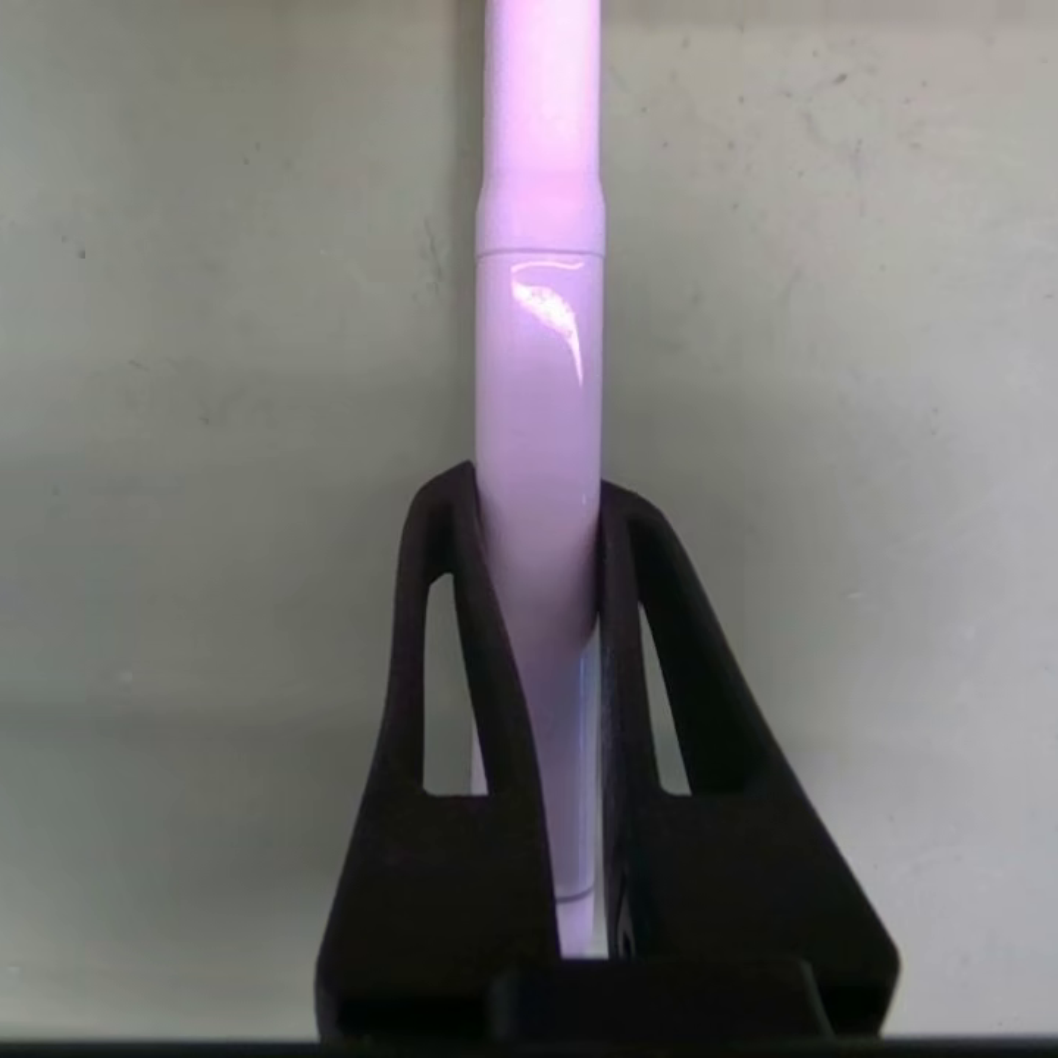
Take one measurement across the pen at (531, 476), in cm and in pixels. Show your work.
Actual size ≈ 1.9 cm
Edges: (476, 476), (599, 477)
Size in the image = √((599 - 476)² + (477 - 476)²) = 123 px
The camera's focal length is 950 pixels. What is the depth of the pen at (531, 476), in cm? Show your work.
Depth = focal length × actual size / size in the image = 950 × 1.9 / 123 = 14.7 cm
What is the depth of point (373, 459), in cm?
13.1
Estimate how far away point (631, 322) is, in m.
0.127
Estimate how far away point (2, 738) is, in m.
0.139
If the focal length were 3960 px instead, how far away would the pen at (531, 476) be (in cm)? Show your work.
Depth = focal length × actual size / size in the image = 3960 × 1.9 / 123 = 61.2 cm
